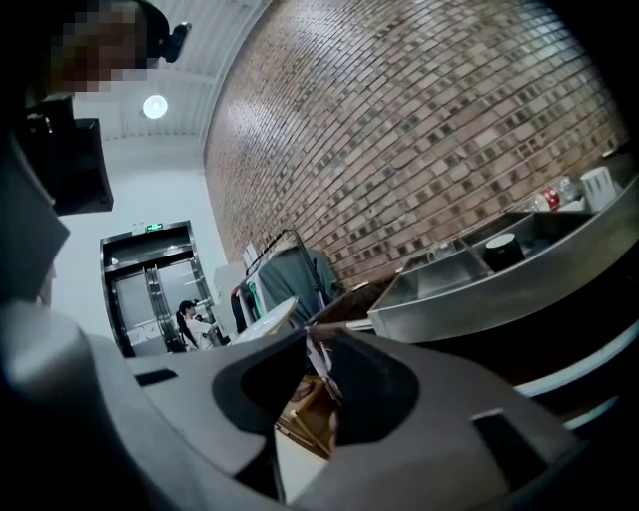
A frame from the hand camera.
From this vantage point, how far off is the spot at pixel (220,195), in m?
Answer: It's 2.347 metres away.
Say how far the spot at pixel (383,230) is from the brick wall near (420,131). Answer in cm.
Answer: I'd say 48.5 centimetres.
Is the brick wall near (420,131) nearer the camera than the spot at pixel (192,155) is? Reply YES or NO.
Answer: YES
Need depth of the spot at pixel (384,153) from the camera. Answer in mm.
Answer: 593 millimetres, roughly.
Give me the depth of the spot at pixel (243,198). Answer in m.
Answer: I'd estimate 1.669 metres.
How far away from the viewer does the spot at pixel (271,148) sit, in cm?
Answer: Looks like 112.1 centimetres.
